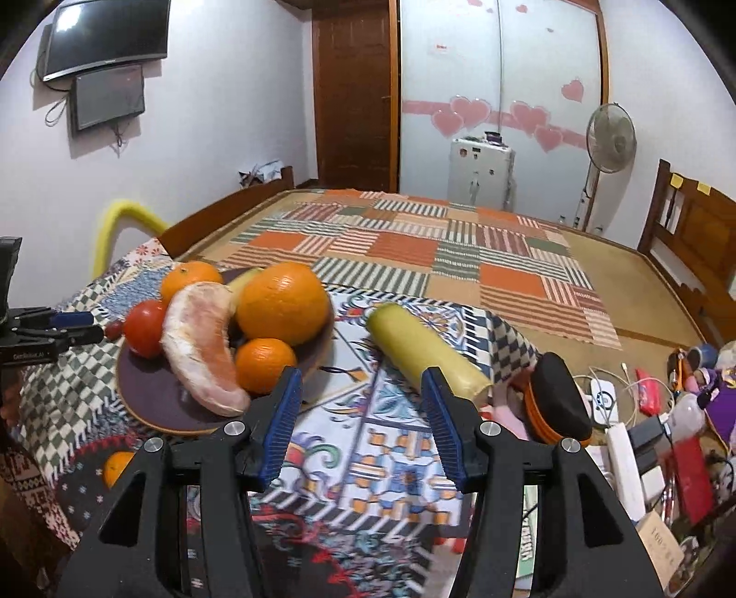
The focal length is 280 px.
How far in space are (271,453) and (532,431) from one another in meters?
0.334

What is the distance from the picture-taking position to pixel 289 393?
95 millimetres

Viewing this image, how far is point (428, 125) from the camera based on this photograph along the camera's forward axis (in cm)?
165.4

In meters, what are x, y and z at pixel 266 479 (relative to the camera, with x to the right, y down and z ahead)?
(-0.025, 0.047, 0.064)

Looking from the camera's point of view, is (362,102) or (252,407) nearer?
(252,407)

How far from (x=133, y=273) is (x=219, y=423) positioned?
37.2 centimetres

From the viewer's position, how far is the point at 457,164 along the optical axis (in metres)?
1.445

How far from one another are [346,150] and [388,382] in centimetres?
278.4

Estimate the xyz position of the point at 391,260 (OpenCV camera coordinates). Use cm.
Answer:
(8.3, -11.8, 73.1)

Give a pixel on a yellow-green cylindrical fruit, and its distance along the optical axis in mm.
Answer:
(426, 352), 176 mm

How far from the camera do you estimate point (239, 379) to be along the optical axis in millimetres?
154

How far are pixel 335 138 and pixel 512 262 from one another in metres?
2.390

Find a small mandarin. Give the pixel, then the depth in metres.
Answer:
[266, 366], 0.152 metres

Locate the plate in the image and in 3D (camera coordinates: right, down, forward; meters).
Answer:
[152,400], at (-0.148, 0.068, 0.156)

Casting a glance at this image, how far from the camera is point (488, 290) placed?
24.21 inches

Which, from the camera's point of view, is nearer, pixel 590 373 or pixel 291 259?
pixel 590 373

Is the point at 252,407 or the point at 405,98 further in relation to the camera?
the point at 405,98

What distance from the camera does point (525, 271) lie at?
2.258ft

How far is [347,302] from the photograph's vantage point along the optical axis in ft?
0.896

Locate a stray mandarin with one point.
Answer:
[117,467]

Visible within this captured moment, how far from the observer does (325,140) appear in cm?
249.0
